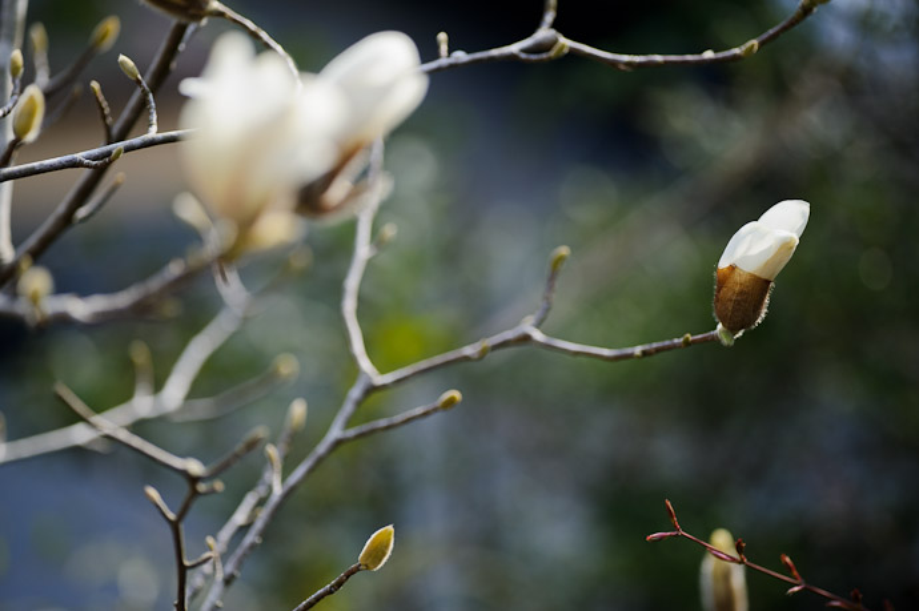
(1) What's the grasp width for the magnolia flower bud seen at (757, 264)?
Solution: roughly 2.0 centimetres
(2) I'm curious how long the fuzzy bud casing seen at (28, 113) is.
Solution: roughly 1.9 centimetres
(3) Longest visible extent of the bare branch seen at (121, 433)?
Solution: roughly 6.1 centimetres
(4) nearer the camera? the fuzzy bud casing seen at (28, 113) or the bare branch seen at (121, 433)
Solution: the fuzzy bud casing
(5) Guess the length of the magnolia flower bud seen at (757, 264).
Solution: roughly 4.9 centimetres
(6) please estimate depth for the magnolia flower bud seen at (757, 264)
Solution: roughly 43.6 centimetres
